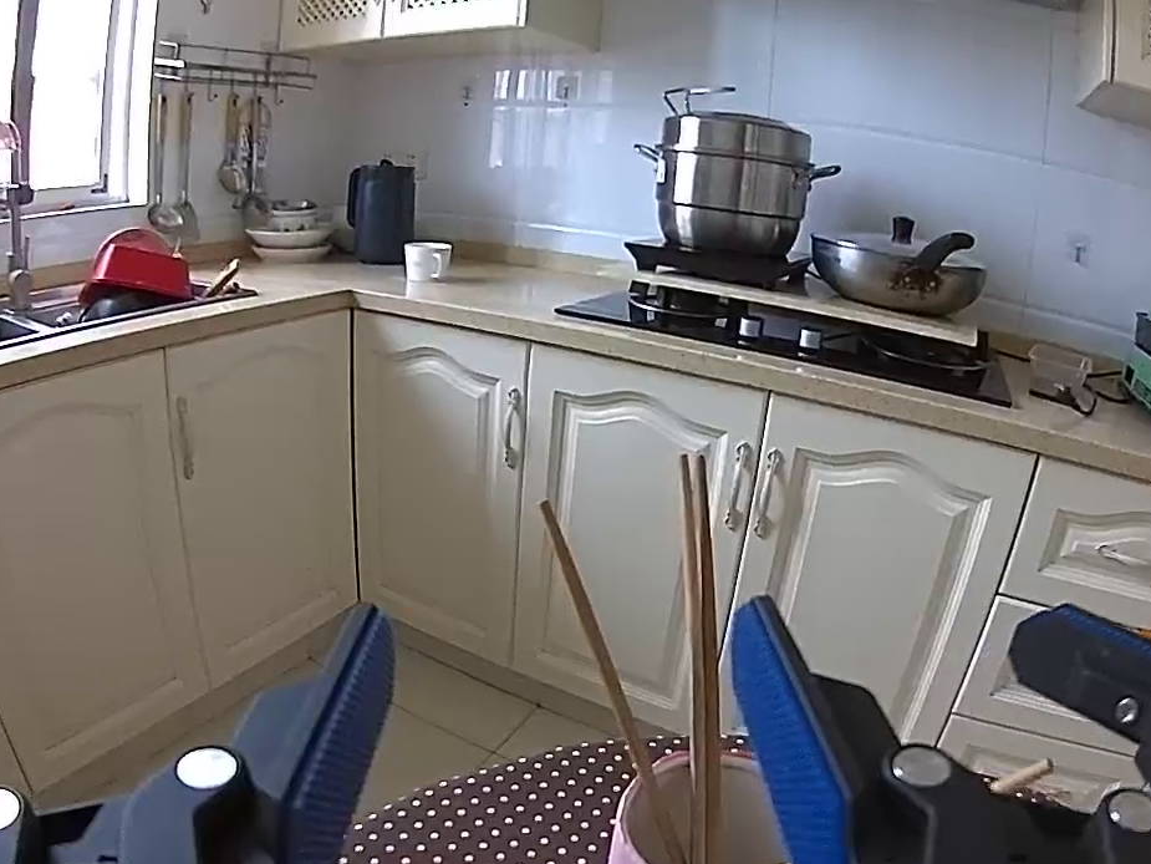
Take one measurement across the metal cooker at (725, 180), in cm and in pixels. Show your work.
True size ~ 28.2 cm
Edges: (661, 140), (801, 227)
Size in the image = sqrt((801 - 661)**2 + (227 - 140)**2) = 165 px
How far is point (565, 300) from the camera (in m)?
1.37
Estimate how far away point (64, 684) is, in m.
0.96
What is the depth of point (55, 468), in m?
0.90
